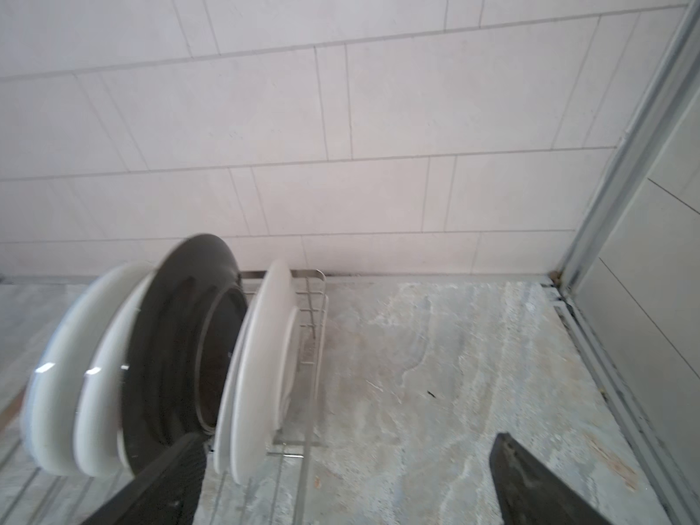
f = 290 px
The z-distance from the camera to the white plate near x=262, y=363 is 0.21 meters.
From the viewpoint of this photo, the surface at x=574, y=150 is 0.42 meters away.
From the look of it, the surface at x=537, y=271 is 0.55 meters from the camera.
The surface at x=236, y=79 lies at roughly 0.40 meters from the camera.
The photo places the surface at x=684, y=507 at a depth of 0.30 meters.
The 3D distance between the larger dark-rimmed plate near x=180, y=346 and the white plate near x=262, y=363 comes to 0.06 meters.
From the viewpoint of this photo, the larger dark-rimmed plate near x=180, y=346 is 0.22 meters away.
